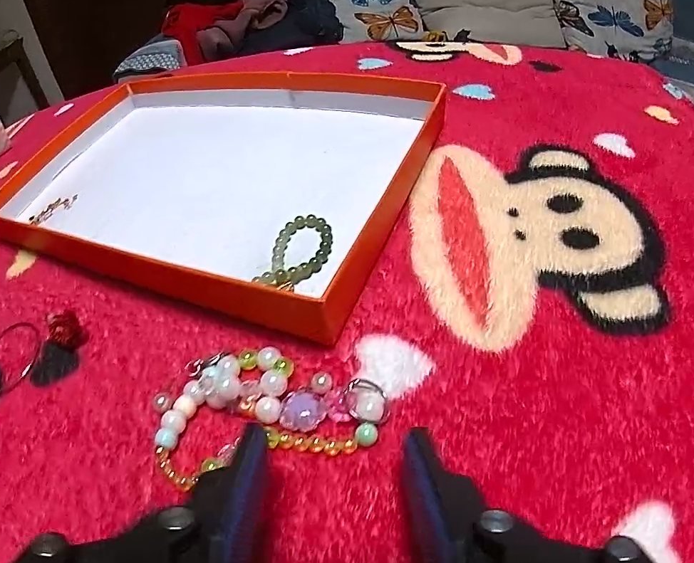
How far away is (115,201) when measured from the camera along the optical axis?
0.269m

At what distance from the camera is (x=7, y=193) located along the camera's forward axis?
27.2 cm

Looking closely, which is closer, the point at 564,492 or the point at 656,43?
the point at 564,492

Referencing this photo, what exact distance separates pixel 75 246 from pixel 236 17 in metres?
1.447

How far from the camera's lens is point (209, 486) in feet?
0.280

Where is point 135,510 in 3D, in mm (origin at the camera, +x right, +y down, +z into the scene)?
(-78, 83, 131)

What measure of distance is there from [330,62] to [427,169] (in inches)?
8.40

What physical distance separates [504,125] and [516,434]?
0.216m

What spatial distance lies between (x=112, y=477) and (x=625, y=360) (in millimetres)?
209

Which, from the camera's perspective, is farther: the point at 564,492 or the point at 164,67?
the point at 164,67

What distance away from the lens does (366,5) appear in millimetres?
1419

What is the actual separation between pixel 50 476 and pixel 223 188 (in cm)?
18.8

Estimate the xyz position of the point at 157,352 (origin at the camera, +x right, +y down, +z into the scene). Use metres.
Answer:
(-0.086, 0.031, 0.183)

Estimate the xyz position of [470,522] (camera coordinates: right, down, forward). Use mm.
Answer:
(25, 48, 76)

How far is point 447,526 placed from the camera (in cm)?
7.6

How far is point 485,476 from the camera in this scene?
0.130m

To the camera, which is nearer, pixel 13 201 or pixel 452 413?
pixel 452 413

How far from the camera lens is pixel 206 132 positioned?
12.30 inches

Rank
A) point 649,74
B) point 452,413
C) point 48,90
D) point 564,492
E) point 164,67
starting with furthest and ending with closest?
point 48,90 > point 164,67 > point 649,74 > point 452,413 > point 564,492

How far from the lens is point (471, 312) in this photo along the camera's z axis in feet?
0.585

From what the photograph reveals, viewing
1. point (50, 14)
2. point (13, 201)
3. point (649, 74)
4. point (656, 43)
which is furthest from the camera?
point (50, 14)

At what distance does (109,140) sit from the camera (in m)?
0.341

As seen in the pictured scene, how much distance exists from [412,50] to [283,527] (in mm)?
427
